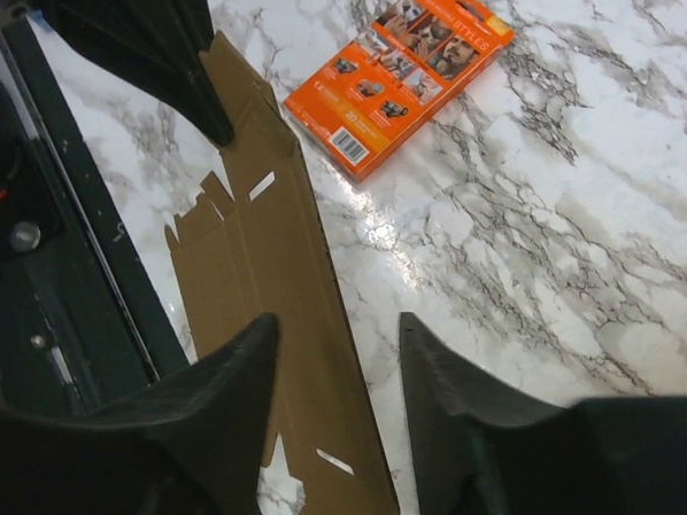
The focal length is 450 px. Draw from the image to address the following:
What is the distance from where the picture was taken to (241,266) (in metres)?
0.245

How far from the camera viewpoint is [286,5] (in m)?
0.458

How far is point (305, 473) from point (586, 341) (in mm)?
250

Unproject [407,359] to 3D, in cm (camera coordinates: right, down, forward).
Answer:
(1.8, 2.9, 12.7)

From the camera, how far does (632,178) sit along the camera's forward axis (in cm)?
37.7

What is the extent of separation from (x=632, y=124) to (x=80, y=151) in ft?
1.705

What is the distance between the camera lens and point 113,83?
18.32 inches

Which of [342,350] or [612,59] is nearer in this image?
[342,350]

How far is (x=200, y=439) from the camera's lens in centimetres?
7.6

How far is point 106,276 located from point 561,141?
1.413ft

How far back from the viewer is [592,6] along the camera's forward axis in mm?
415

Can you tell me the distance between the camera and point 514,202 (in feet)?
1.266

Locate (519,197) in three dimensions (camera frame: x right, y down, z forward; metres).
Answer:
(0.153, -0.052, 0.386)

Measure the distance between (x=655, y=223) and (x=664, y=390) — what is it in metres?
0.136

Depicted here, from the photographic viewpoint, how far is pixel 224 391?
0.291ft

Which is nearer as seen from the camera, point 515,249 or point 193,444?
point 193,444

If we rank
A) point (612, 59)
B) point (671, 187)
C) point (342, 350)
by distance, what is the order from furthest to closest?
point (612, 59) → point (671, 187) → point (342, 350)

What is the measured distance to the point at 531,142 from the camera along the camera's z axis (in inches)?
15.55

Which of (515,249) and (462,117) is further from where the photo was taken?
(462,117)

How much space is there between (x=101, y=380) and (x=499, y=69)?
45.7 centimetres

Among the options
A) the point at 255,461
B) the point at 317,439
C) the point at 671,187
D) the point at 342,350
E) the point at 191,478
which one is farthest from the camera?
the point at 671,187

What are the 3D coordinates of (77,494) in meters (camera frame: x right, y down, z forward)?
(-0.029, 0.026, 0.049)

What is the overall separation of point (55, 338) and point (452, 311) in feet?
1.164
